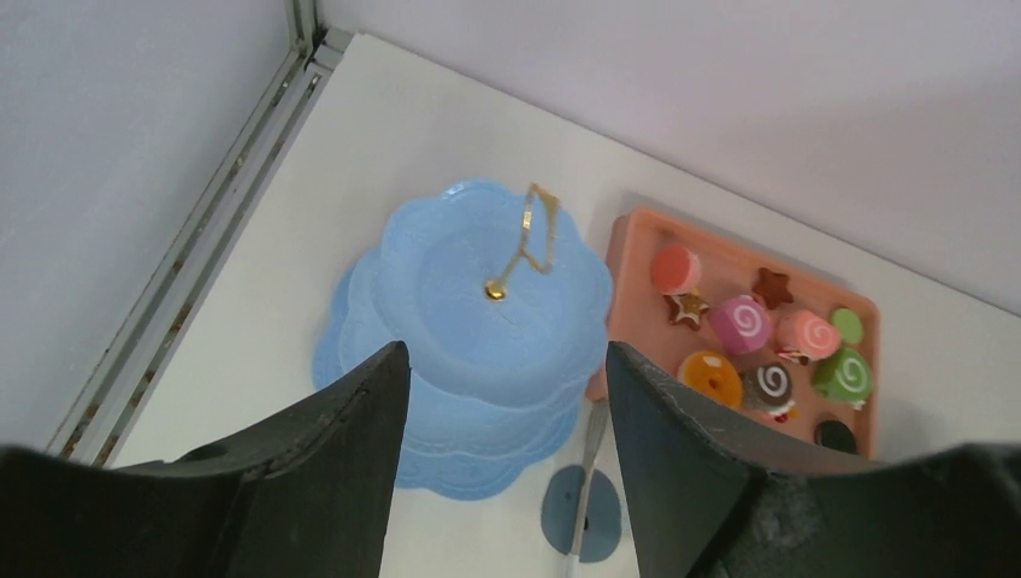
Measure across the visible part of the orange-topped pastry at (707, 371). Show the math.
Real span ≈ 6.8 cm
Opposite edges: (685, 360), (742, 390)
Apparent span = sqrt((742 - 685)^2 + (390 - 360)^2) = 64 px
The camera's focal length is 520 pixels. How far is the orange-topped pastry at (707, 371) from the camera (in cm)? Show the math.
Distance = focal length * real span / apparent span = 520 * 6.8 / 64 = 55.2 cm
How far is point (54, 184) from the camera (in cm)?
35.1
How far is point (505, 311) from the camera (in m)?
0.33
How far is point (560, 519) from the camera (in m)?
0.50
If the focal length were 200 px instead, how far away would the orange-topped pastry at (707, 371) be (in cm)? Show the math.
Distance = focal length * real span / apparent span = 200 * 6.8 / 64 = 21.2 cm
